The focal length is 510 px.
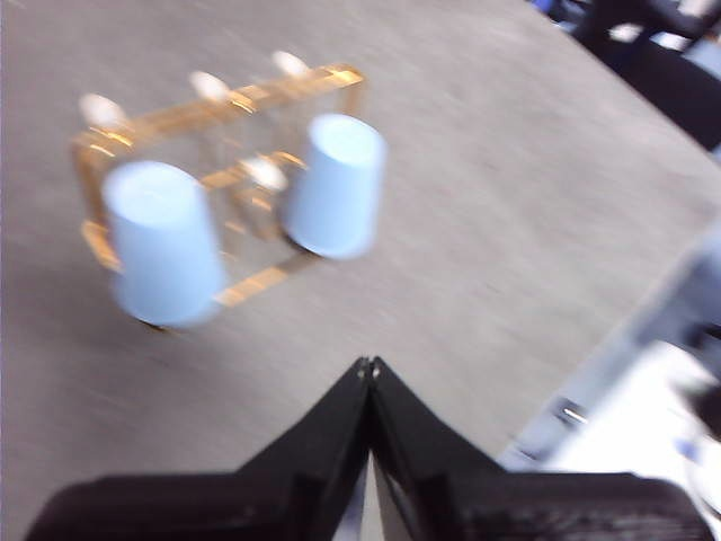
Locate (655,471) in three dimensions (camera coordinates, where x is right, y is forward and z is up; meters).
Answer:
(0.276, 0.496, -0.194)

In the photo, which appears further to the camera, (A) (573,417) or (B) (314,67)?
(B) (314,67)

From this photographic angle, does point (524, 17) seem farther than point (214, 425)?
Yes

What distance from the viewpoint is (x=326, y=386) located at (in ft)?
1.53

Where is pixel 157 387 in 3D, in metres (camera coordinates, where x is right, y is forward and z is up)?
(-0.177, 0.430, -0.097)

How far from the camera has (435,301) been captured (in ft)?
1.78

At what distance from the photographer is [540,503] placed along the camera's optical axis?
53 mm

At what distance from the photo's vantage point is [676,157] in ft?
2.58

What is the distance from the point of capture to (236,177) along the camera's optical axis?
559mm

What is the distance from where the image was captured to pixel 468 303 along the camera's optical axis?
55.2cm

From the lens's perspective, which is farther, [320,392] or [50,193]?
[50,193]

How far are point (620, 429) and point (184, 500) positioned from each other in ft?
1.80

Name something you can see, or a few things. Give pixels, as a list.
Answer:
- gold wire cup rack [227, 107]

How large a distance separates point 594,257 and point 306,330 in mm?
375

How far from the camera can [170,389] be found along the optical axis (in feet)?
1.42

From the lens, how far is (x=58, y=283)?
17.82 inches

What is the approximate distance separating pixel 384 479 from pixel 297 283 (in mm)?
417

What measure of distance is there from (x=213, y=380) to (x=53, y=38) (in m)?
0.46
